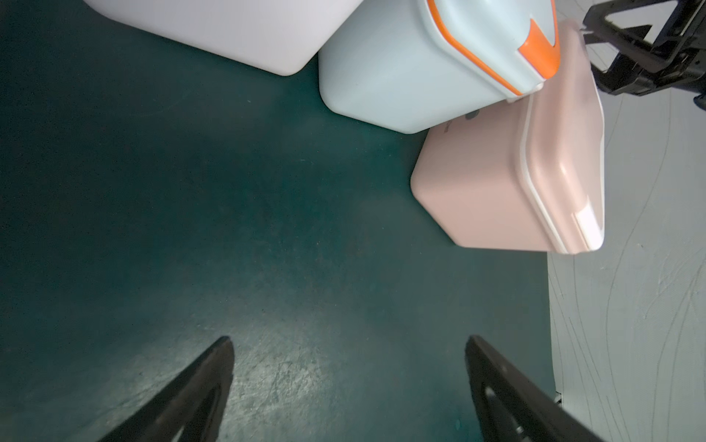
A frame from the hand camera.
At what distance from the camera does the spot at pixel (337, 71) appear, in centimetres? 21.2 cm
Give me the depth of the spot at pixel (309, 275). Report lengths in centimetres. 21.9 cm
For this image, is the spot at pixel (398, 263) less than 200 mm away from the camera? No
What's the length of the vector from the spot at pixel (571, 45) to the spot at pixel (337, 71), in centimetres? 22.4 cm
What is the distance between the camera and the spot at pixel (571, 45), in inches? 9.1 in
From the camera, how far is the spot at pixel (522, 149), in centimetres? 22.3 cm
